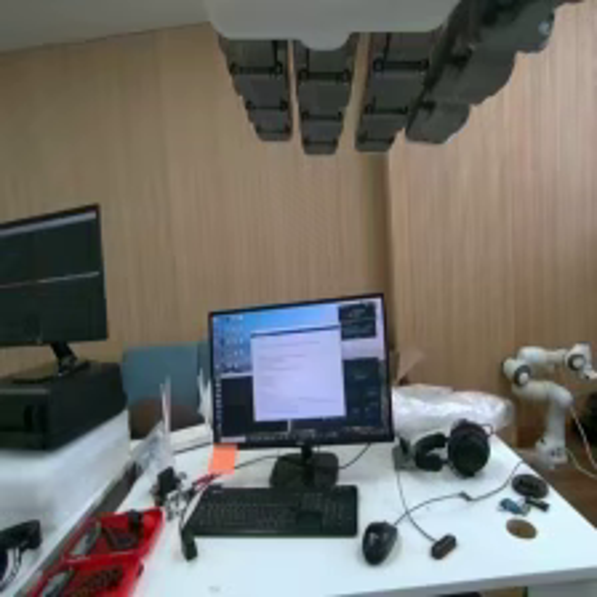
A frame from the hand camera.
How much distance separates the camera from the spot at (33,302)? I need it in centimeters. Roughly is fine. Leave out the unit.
120
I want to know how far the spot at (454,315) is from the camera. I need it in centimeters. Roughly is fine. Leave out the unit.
262
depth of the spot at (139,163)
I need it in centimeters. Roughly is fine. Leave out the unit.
285
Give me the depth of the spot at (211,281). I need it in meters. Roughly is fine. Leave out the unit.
2.85
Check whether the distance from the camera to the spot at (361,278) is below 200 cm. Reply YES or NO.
NO.
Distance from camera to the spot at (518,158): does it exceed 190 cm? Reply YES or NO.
YES.
